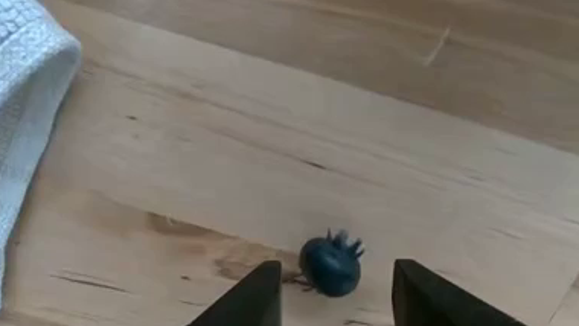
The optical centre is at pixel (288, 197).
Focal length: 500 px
Query: What is the camera-relative position of the dark berry, in inches, with the axes x right, y down, z forward?
Result: (0.3, 0.5, 4.4)
